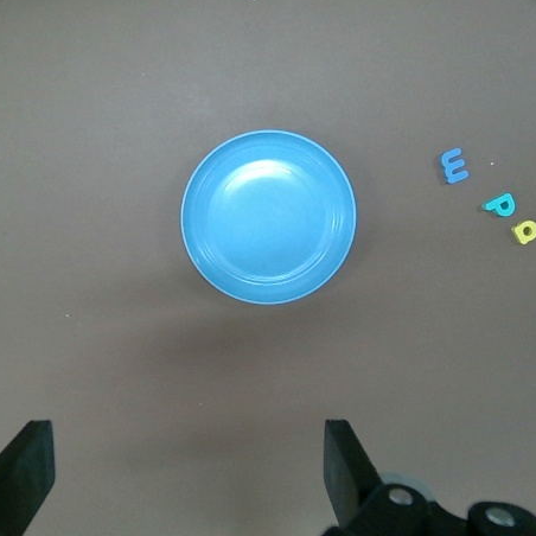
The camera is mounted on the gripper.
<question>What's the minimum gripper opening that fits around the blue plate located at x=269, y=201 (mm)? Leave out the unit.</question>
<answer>195</answer>
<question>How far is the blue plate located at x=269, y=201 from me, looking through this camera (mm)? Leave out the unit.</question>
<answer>534</answer>
